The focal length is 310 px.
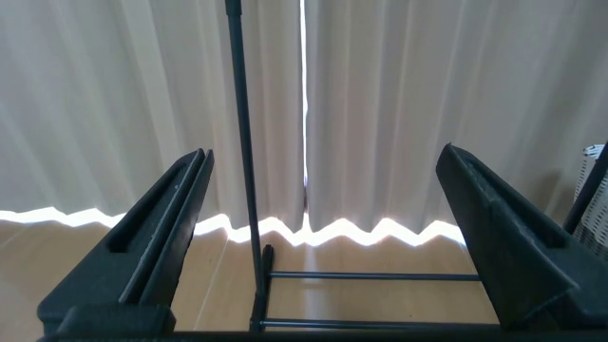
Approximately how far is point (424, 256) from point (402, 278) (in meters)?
0.129

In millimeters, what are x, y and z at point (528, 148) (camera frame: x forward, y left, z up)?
(897, -665, 58)

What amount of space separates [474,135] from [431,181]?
0.183m

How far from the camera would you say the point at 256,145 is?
3.192 ft

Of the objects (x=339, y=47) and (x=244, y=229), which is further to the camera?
(x=244, y=229)

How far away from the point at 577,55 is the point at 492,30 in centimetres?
21.9

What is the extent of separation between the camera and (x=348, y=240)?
108.4 cm

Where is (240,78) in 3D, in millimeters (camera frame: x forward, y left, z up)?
(570, 108, 165)

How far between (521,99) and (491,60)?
134mm

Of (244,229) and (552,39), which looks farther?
(244,229)

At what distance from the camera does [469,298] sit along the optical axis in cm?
87.6

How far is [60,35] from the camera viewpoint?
83.6 centimetres

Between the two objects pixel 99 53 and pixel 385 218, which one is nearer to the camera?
pixel 99 53

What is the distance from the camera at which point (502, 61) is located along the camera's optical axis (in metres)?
0.795

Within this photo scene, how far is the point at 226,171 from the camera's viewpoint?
0.998m

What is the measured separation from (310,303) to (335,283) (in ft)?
0.336

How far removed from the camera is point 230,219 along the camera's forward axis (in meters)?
1.098

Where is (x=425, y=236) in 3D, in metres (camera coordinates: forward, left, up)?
(1.073, -0.432, -0.232)

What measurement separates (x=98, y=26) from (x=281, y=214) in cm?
76.2

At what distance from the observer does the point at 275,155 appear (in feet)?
3.248

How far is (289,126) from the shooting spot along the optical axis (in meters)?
0.901
